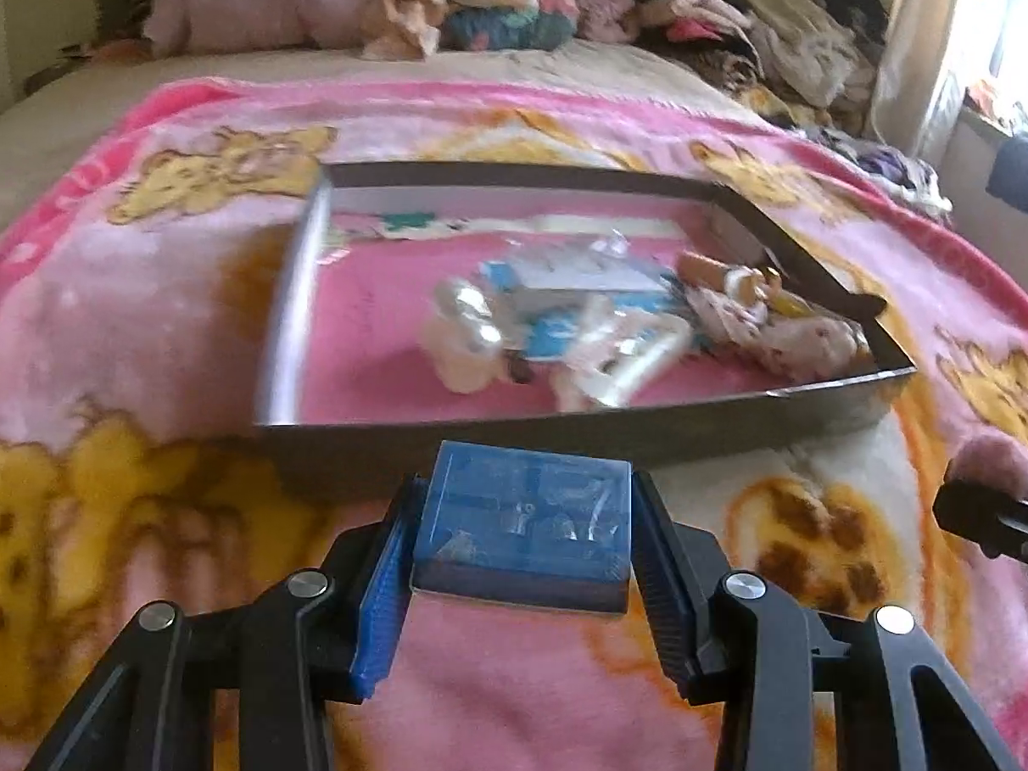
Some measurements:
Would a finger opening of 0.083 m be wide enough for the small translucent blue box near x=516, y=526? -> yes
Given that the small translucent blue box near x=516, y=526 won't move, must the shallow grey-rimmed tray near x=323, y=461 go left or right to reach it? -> right
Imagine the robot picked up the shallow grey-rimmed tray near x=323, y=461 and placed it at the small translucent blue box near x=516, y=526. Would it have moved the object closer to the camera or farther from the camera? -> closer
